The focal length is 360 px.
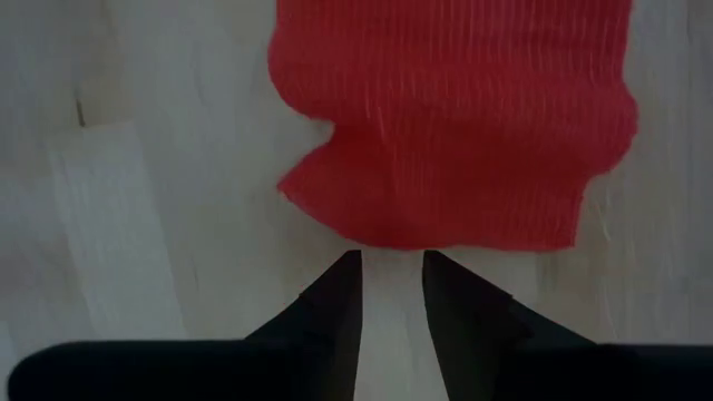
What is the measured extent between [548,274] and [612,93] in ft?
0.183

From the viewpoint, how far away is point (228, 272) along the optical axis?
130 mm

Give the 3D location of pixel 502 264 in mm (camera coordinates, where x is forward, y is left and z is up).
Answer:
(115, -46, -20)

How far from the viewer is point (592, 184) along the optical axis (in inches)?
4.20

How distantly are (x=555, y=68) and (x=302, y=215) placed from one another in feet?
0.286

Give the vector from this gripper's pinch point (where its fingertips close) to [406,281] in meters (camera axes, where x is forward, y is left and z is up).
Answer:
(0.012, -0.005, -0.008)

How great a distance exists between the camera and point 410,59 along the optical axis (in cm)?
10.4

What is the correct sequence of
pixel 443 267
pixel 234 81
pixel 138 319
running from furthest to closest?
1. pixel 138 319
2. pixel 234 81
3. pixel 443 267

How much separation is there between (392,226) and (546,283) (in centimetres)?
5.2

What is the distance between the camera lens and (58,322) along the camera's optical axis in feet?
0.479

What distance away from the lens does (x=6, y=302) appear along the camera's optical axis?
148mm

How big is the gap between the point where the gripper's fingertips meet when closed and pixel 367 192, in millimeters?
23

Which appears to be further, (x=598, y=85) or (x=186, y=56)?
(x=186, y=56)

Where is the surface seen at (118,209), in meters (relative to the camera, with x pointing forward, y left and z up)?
(0.133, 0.088, -0.003)

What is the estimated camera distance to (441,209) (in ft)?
0.364

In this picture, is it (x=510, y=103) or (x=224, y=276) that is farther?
(x=224, y=276)

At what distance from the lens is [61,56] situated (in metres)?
0.125

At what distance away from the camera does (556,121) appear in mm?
99

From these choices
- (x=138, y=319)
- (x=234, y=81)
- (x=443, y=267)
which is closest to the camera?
(x=443, y=267)

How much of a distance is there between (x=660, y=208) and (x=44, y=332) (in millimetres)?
228

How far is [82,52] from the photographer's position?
0.124 meters

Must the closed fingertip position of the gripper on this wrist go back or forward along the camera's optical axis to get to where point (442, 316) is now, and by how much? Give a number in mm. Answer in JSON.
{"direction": "back", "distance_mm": 23}

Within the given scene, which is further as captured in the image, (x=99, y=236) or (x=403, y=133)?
(x=99, y=236)

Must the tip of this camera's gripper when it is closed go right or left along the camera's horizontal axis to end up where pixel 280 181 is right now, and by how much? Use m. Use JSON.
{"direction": "left", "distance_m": 0.037}

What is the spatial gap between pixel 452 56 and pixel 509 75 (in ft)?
0.054

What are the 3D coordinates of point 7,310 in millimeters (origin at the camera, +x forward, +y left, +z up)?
(149, 145, -45)

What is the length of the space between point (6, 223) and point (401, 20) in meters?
0.167
